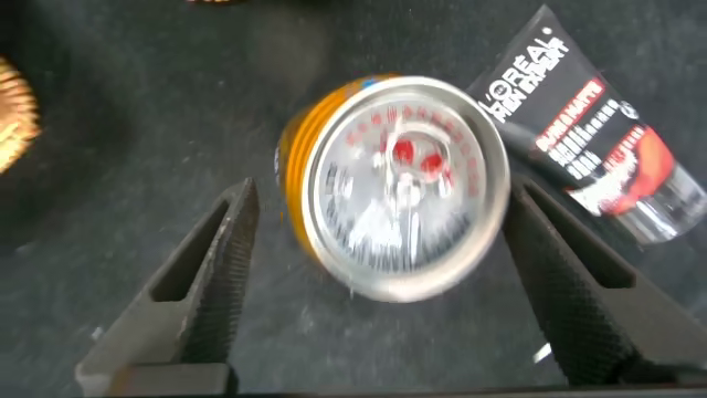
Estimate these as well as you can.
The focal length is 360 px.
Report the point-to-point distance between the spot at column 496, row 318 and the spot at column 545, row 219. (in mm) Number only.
138
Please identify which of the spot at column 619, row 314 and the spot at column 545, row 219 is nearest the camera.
spot at column 619, row 314
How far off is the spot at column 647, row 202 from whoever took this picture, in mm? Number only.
175
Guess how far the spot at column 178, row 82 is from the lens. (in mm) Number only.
151
